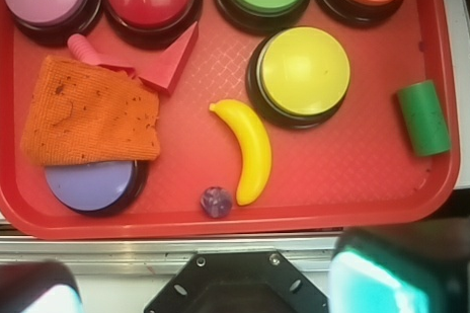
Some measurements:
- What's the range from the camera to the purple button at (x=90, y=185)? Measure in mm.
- 259 mm
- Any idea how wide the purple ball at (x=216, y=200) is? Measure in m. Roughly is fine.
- 0.03 m
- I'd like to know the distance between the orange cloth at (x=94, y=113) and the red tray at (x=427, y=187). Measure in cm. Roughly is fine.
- 29 cm
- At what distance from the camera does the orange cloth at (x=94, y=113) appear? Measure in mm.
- 234 mm
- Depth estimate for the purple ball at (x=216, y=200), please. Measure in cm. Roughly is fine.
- 27 cm
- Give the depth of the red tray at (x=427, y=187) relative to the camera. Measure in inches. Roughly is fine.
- 11 in
